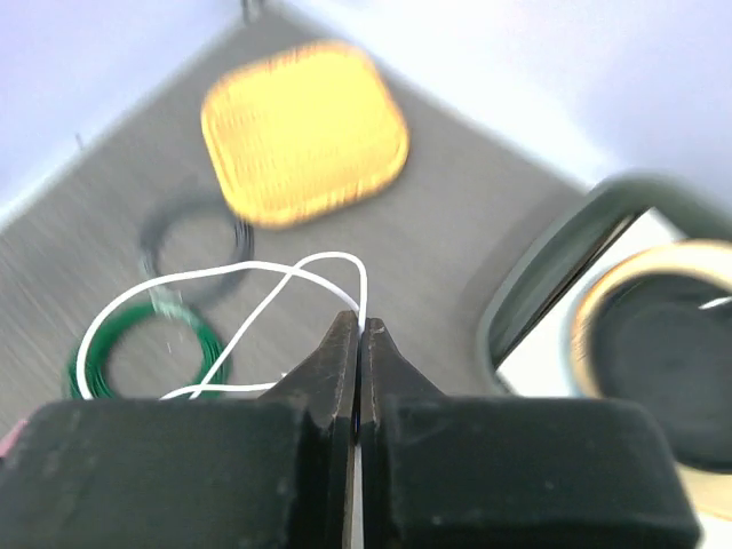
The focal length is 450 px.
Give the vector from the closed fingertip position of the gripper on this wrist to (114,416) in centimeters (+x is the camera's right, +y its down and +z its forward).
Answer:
(-1.6, -0.7, -11.6)

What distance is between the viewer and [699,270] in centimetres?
35.0

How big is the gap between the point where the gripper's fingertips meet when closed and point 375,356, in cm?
4.6

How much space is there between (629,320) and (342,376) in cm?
33.1

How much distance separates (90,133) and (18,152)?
0.259 ft

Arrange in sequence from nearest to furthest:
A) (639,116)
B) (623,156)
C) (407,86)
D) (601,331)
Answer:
(601,331) < (639,116) < (623,156) < (407,86)

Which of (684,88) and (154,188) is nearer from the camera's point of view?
(684,88)

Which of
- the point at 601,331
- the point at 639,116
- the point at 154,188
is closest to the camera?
the point at 601,331

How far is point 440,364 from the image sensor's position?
39.9cm

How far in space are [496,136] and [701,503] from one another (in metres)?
0.362

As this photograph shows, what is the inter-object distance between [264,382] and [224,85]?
1.063ft

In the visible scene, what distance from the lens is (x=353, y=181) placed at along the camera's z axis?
0.445 m

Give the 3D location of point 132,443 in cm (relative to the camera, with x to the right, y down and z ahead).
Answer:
(-1.7, 1.2, 3.2)

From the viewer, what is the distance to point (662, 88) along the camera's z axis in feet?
1.187

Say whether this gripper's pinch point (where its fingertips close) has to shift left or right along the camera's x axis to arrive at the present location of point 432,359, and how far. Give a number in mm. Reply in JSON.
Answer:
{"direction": "right", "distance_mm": 61}

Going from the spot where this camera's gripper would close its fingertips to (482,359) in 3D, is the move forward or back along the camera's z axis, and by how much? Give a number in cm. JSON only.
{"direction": "forward", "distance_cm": 18.9}

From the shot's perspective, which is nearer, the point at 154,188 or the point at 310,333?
the point at 310,333

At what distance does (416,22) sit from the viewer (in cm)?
48.0

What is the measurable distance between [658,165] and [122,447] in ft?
1.630

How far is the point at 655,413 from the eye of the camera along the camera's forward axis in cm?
32.3

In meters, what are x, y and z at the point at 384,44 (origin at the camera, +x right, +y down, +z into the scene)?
(0.020, -0.275, 0.532)

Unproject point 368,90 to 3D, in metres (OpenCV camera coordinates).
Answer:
(0.001, -0.199, 0.485)

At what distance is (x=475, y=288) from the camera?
0.422m

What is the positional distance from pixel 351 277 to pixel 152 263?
19.8cm

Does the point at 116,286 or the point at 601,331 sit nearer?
the point at 601,331

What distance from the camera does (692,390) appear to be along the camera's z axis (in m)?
0.329

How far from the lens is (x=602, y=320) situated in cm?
34.5
